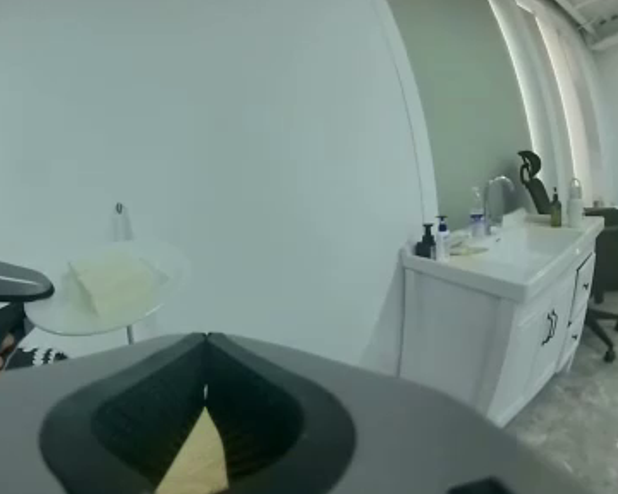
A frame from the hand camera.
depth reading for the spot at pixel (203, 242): 30.5 inches
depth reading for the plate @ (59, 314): 5.2 inches
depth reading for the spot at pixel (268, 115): 31.3 inches
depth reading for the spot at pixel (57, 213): 22.3 inches
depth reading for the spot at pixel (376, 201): 39.2 inches
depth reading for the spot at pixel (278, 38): 30.3 inches
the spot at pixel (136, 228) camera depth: 26.9 inches
